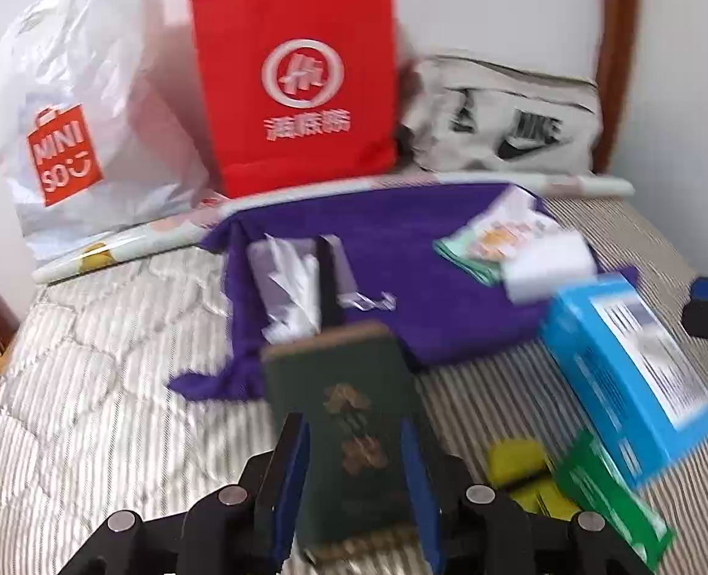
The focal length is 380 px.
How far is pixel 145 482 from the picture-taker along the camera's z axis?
200mm

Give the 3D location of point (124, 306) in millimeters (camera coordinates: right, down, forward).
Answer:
(-231, 14, 327)

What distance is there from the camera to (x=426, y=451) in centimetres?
9.2

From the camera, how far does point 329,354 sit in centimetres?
20.4

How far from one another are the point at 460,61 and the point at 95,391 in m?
0.56

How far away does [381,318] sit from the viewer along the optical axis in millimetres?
297

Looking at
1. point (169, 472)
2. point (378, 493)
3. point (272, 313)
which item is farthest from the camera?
point (272, 313)

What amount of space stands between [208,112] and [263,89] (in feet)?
0.22

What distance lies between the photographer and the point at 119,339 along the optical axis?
29.6 centimetres

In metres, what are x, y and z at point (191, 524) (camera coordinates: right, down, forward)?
(-0.034, 0.048, 0.060)

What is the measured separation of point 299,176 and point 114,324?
28.2 cm

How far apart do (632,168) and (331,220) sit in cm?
65.4

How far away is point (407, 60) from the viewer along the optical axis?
1.503 feet

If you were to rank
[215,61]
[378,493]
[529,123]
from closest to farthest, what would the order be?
[378,493] → [215,61] → [529,123]

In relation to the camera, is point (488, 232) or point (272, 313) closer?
point (272, 313)

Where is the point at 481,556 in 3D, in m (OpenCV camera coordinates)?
(0.026, 0.052, 0.057)

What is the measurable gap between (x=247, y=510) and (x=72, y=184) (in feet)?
1.30

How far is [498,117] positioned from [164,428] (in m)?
0.51

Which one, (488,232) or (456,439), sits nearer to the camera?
(456,439)

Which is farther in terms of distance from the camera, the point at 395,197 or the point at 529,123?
the point at 529,123

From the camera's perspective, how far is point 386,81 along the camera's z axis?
0.41m

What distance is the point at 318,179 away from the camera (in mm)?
468

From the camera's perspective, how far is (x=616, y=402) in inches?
7.79
